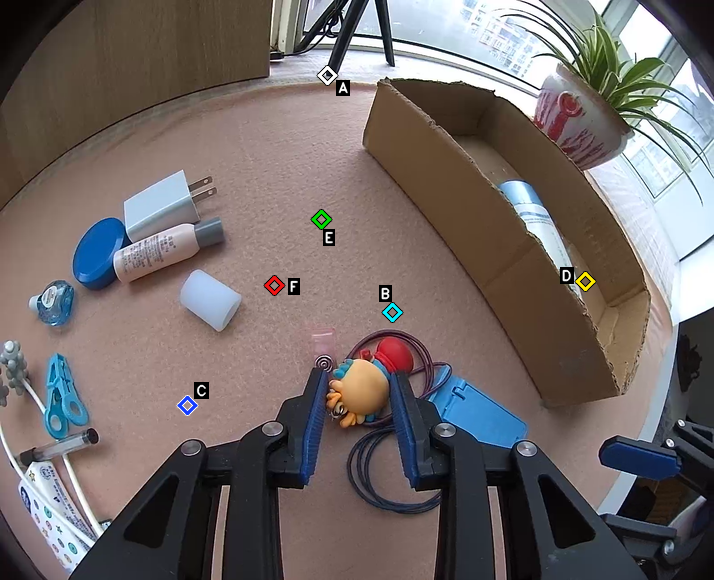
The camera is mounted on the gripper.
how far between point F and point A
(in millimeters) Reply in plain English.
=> My estimate is 305 mm.
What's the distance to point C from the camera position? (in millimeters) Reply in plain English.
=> 110 mm from the camera.
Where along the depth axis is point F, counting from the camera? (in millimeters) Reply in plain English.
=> 142 mm from the camera.
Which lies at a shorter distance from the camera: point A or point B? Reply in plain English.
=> It's point B.
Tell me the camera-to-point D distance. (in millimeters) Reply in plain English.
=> About 197 mm.
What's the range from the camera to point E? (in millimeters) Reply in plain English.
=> The depth is 164 mm.
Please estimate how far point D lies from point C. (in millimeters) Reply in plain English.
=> Roughly 325 mm.
